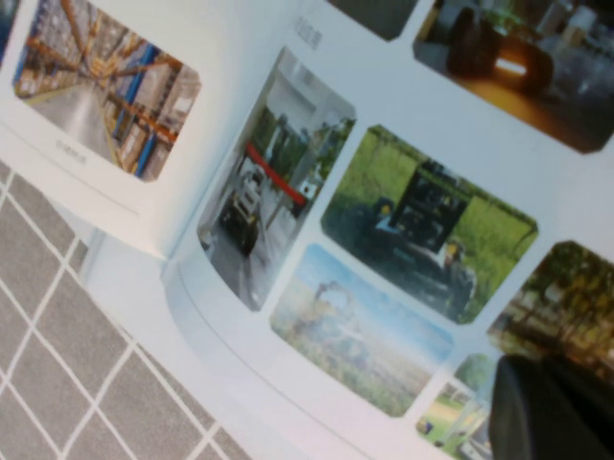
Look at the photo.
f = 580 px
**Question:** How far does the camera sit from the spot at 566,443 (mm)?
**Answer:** 83 mm

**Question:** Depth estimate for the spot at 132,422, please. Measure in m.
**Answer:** 0.243 m

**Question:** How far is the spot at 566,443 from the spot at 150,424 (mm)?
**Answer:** 189 mm

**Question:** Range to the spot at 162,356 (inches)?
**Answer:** 8.9 in

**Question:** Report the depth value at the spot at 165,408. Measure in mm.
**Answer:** 232 mm

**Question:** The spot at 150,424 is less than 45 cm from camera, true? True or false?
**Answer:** True

